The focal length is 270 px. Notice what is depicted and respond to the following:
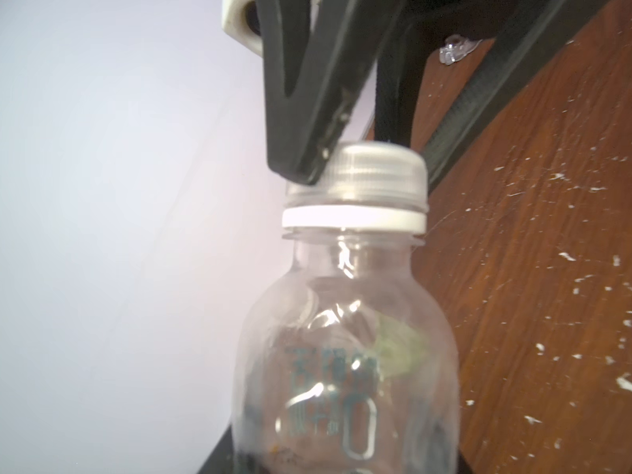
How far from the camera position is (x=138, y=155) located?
45.2cm

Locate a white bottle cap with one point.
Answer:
(374,172)

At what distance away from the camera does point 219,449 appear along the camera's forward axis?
5.8cm

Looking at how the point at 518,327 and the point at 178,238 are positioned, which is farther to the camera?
the point at 178,238

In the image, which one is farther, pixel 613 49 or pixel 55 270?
pixel 55 270

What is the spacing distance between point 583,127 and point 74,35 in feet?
2.124

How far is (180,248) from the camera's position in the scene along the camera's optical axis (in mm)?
504

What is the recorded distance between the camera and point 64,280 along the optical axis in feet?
1.400

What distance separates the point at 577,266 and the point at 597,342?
6.3 cm

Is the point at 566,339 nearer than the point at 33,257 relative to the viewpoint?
Yes

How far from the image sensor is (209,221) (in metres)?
0.522

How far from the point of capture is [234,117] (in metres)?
0.517

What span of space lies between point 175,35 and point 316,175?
53.7cm

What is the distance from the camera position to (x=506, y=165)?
0.335 m

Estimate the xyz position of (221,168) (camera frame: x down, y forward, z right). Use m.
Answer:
(-0.119, 0.518, -0.181)

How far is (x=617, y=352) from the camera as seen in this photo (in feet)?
0.634

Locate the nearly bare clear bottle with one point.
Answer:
[349, 348]

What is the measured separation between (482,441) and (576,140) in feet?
0.988

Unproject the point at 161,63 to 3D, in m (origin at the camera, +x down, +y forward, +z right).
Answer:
(-0.259, 0.452, -0.248)
